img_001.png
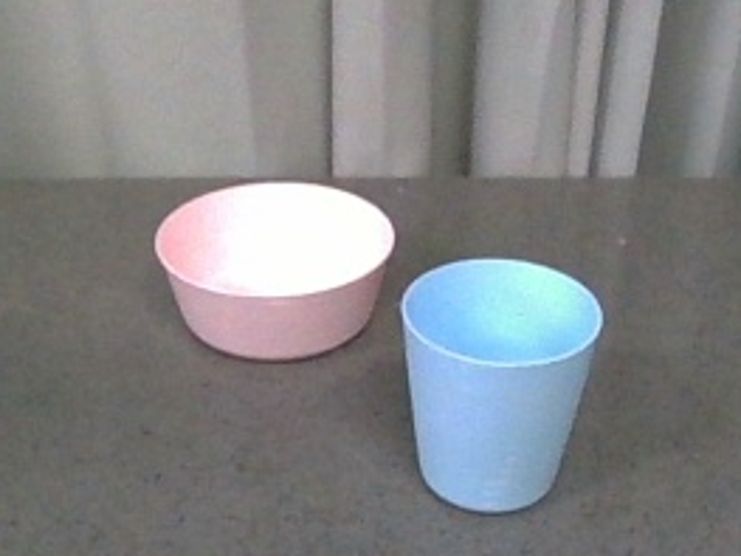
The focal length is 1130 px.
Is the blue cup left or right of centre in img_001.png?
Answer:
right
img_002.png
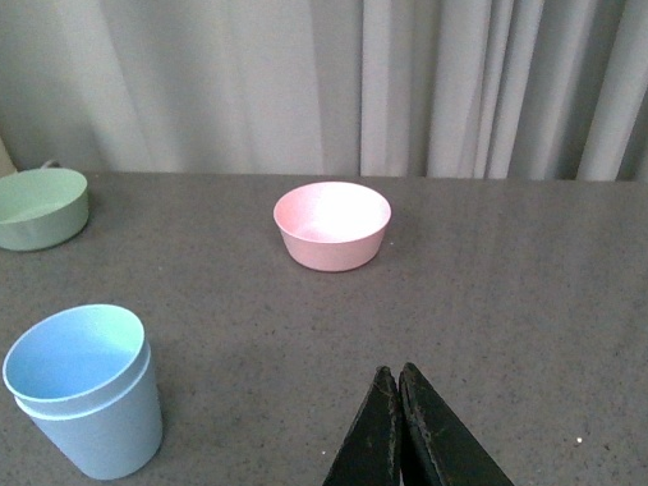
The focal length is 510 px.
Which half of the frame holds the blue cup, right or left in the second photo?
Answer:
left
